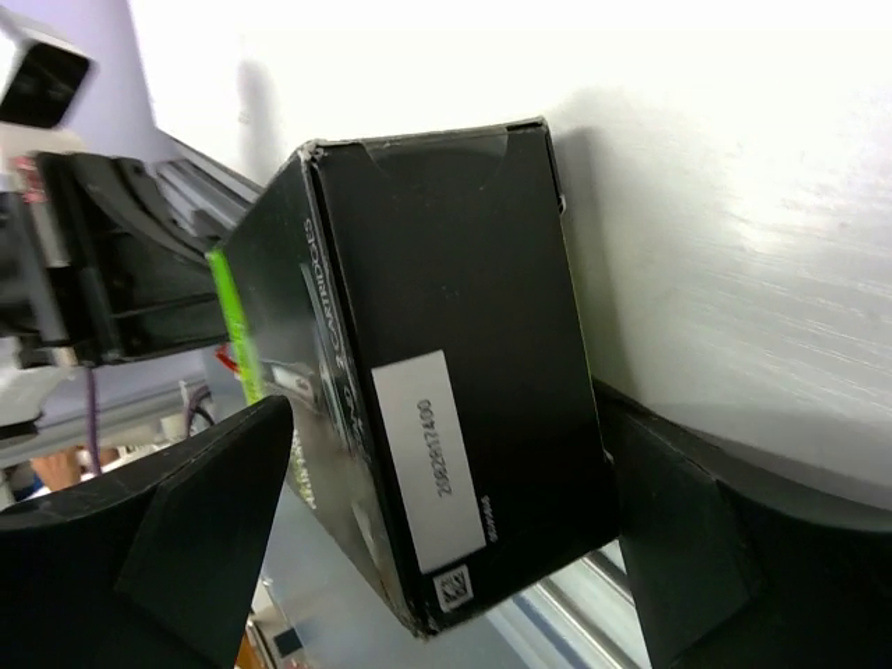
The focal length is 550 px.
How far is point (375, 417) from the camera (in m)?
0.103
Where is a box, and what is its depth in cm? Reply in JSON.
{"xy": [395, 285], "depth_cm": 10.3}
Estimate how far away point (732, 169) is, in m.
0.095
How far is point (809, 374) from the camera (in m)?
0.093
